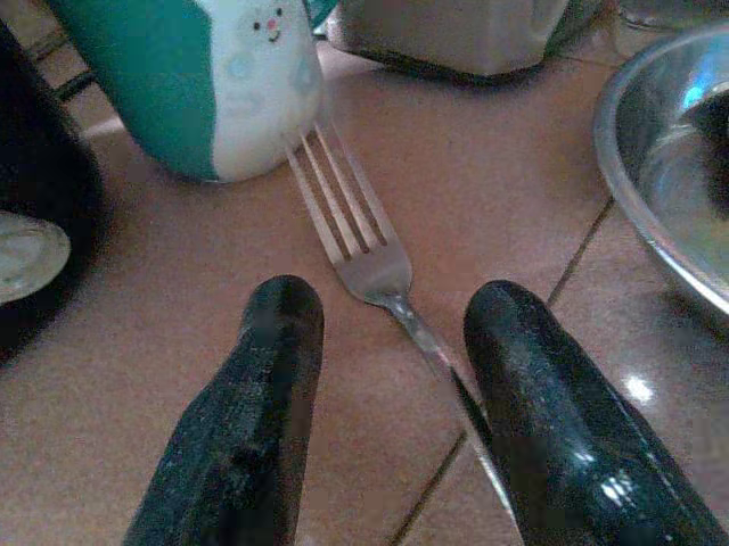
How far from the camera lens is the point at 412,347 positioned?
121 mm

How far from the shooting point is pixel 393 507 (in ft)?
0.326

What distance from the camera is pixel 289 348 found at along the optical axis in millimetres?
78

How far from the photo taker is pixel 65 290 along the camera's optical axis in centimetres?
15.0

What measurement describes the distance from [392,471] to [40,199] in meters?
0.125

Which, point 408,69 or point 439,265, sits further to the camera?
point 408,69

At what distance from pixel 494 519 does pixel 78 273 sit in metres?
0.148

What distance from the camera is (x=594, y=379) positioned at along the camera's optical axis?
0.066 meters

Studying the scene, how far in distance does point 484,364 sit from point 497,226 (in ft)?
0.222

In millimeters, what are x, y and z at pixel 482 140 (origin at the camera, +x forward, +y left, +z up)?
(168, -42, 49)

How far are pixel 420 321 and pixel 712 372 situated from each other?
7.0 cm

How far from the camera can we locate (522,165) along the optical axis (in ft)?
0.515

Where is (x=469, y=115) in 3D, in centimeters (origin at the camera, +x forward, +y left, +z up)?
(17.8, -3.9, 6.2)

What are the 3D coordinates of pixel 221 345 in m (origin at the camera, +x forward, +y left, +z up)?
(0.130, 0.042, -0.020)

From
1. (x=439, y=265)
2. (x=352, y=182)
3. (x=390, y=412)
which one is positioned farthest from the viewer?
(x=352, y=182)

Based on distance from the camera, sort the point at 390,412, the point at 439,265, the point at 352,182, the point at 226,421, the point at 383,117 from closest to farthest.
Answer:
the point at 226,421
the point at 390,412
the point at 439,265
the point at 352,182
the point at 383,117

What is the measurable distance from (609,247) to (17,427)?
173 millimetres

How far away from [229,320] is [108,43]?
3.42 inches

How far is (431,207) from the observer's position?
151mm

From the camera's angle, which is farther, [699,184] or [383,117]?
[383,117]

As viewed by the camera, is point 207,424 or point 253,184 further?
point 253,184

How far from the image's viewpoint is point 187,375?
0.126 metres

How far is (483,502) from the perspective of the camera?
0.097 m
